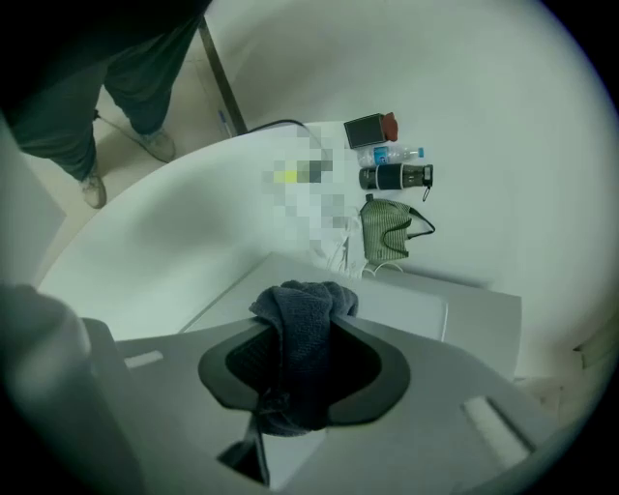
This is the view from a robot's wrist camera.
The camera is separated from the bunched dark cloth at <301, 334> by 8.6 centimetres.
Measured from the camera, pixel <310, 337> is 8.6 centimetres away.
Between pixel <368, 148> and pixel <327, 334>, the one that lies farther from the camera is pixel <368, 148>.
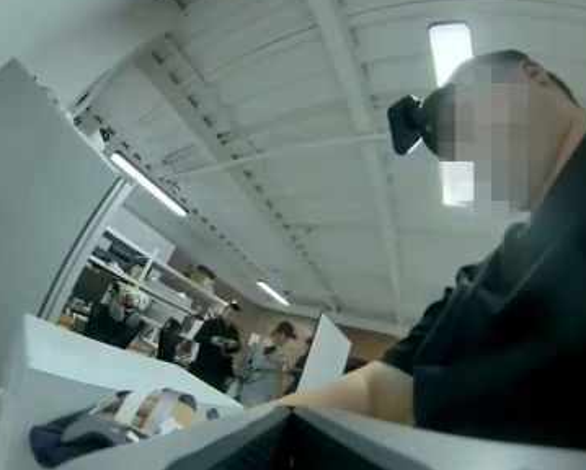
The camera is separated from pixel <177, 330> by 227.2 centimetres.
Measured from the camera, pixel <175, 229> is 372.9 centimetres away.
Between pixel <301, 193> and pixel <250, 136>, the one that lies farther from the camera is pixel <301, 193>.
